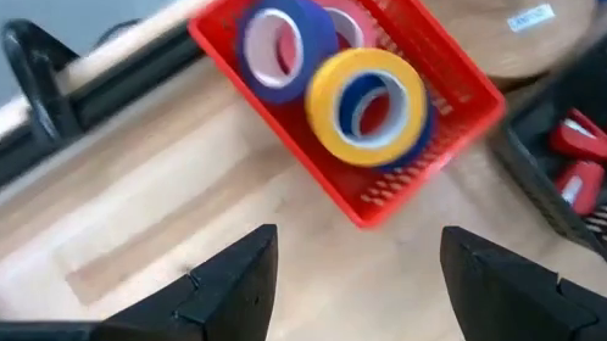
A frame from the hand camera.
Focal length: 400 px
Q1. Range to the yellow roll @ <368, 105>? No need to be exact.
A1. 23 centimeters

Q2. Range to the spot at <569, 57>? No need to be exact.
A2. 25 centimeters

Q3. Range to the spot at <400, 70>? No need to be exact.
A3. 21 centimeters

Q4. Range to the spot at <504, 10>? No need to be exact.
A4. 25 centimeters

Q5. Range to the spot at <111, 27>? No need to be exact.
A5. 115 centimeters

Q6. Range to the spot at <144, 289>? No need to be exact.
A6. 26 centimeters

